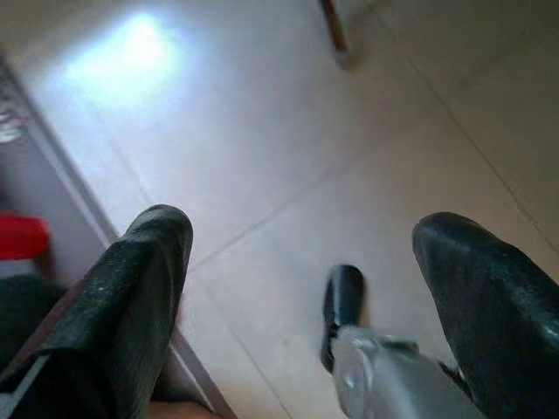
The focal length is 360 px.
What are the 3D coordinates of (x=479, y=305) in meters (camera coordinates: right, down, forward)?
(0.040, 0.020, 0.072)

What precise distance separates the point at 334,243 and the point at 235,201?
203 millimetres

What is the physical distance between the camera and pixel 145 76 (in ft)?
2.362

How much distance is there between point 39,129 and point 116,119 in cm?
16.7

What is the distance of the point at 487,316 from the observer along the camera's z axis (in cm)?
6.9

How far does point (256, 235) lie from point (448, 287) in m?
0.597

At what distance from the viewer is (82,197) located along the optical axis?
0.704 meters

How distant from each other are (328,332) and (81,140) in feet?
1.999

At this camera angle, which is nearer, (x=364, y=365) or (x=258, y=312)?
(x=364, y=365)

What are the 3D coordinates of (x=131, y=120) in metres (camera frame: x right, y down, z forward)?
(-0.303, -0.180, 0.711)

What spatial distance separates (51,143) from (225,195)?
38.2 centimetres

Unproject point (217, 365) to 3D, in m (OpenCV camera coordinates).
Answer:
(-0.120, 0.291, 0.663)

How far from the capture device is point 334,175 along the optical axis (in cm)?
67.7

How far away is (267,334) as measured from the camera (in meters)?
0.661

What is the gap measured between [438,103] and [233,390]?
0.680 meters

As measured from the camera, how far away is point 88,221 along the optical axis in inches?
27.60

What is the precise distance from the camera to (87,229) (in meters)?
0.700

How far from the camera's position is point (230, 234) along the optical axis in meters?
0.678

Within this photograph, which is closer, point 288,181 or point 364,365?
point 364,365

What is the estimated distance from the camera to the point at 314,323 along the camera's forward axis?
65.9cm
